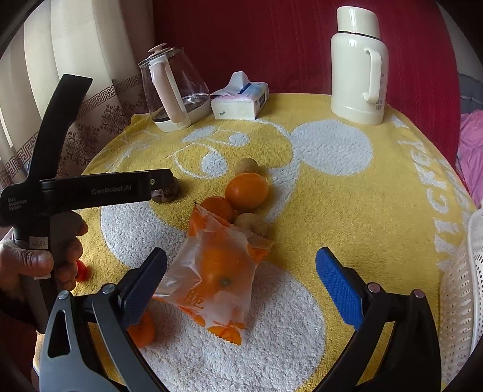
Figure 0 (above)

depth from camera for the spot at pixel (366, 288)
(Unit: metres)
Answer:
0.063 meters
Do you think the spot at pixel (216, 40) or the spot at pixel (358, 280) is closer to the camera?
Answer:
the spot at pixel (358, 280)
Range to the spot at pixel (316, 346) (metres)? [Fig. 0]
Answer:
0.092 meters
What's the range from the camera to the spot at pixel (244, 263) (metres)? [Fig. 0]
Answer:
0.113 meters
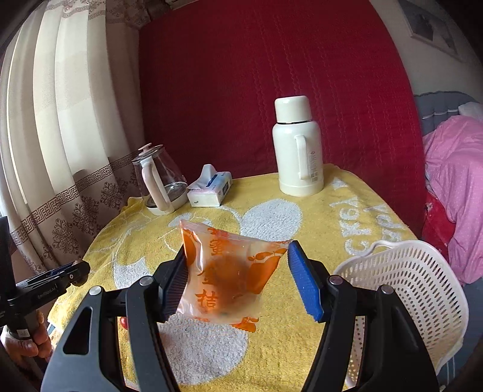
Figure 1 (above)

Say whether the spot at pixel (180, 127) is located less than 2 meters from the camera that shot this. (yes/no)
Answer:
yes
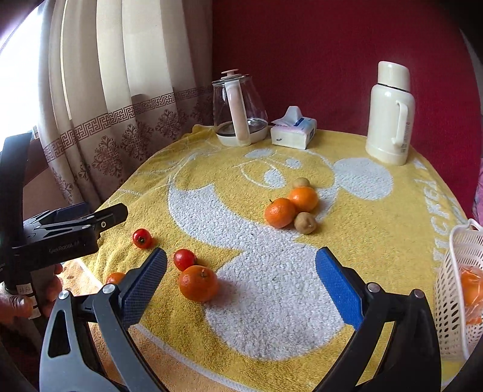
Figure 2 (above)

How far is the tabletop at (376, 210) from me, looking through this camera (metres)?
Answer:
0.227 meters
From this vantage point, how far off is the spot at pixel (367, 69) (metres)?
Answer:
0.572 meters
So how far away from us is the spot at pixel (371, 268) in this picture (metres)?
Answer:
0.161 meters
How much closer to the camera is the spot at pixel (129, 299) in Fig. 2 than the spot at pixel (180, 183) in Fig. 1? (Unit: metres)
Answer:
0.493 meters
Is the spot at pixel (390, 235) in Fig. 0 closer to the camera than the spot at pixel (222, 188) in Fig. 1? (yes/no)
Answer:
yes
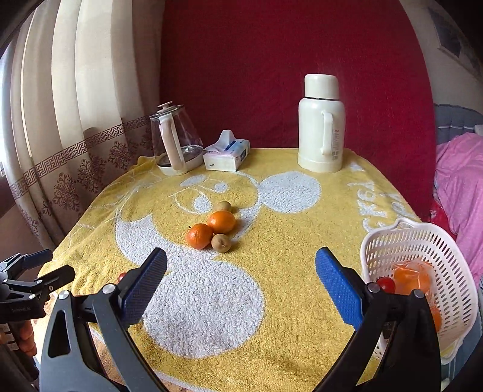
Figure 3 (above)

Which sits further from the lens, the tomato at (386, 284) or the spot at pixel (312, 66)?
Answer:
the spot at pixel (312, 66)
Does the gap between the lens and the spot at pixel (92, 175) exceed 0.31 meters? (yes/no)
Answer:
yes
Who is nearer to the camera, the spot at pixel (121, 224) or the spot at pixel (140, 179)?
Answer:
the spot at pixel (121, 224)
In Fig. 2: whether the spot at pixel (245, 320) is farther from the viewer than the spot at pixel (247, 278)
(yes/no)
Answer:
no
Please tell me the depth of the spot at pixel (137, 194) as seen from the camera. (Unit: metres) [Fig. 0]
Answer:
0.121 meters
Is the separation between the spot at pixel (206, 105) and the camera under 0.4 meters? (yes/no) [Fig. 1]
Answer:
no
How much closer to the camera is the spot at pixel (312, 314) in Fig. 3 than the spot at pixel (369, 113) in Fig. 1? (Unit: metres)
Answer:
0.574 meters
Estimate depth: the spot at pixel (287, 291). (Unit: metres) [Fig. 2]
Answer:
0.168 meters
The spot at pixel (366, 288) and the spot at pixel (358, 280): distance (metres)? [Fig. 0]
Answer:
0.007 meters
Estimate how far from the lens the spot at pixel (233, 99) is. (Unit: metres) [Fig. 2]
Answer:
0.358 meters
